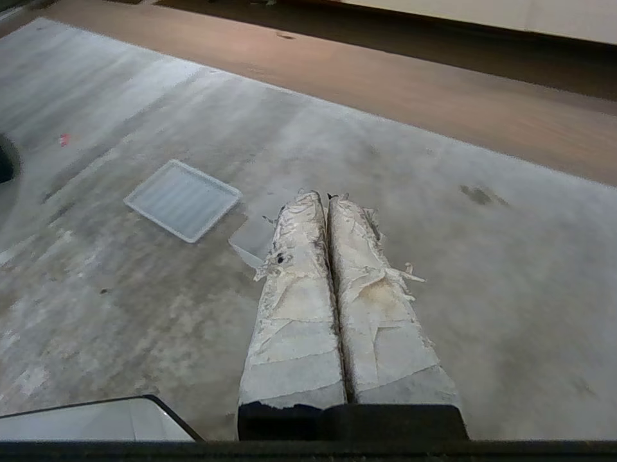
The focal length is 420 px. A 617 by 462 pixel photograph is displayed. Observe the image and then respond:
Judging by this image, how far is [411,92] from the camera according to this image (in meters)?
1.221

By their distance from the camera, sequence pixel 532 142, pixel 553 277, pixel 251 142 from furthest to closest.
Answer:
pixel 251 142 → pixel 532 142 → pixel 553 277

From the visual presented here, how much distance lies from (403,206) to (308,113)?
449mm

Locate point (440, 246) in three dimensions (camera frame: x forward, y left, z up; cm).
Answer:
(87.6, -27.4, -3.3)

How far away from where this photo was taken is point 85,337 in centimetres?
83.9

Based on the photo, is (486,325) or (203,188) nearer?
(486,325)

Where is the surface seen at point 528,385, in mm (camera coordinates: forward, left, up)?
(692, -362, -256)

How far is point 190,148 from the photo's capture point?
118.3cm

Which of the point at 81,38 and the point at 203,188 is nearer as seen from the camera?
the point at 203,188

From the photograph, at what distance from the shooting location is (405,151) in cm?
106.4

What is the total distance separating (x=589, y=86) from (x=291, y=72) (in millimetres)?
861

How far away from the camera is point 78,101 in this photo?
1438 millimetres

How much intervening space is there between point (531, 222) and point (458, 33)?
31.66 inches

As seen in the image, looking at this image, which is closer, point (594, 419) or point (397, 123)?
point (594, 419)

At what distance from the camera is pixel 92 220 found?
1051 mm

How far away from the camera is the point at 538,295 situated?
2.587 ft

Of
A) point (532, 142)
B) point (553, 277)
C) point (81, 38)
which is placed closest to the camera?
point (553, 277)

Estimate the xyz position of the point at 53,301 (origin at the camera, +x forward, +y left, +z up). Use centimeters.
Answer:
(90.5, 58.3, -16.2)

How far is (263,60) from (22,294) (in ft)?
3.442

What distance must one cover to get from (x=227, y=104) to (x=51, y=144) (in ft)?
1.931

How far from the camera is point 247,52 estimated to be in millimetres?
1499

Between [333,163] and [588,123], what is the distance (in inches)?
25.21

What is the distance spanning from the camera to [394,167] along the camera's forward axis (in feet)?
3.387
